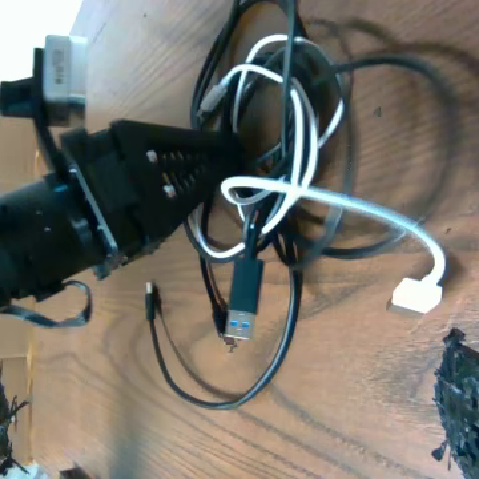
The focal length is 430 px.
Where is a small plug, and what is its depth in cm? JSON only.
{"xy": [418, 294], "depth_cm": 16.8}
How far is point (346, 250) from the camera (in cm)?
20.4
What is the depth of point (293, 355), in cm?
23.2
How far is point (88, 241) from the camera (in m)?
0.217
